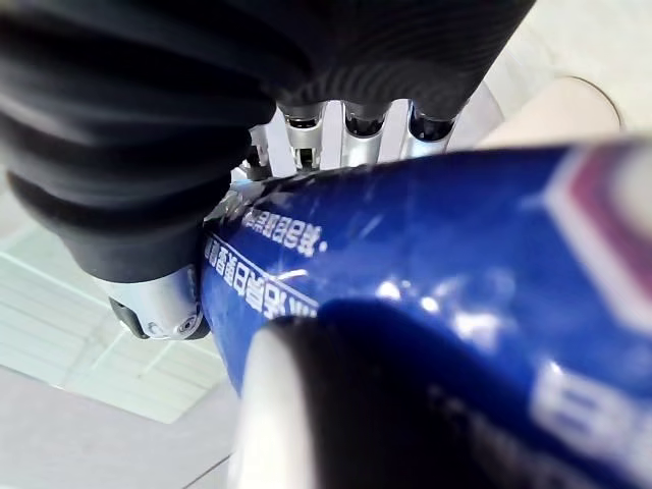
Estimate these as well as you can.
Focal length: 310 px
[INFO] nearer the camera, the spot at column 251, row 274 or the spot at column 622, row 74: spot at column 251, row 274
[INFO] the spot at column 299, row 196 depth from viewpoint (cm): 7.5
[INFO] distance from camera to the spot at column 647, row 178 (cm): 3.6
[INFO] dist the spot at column 301, row 189 to the spot at column 622, row 74 (cm): 18.8
[INFO] measured depth of the spot at column 327, row 85 (cm): 6.9
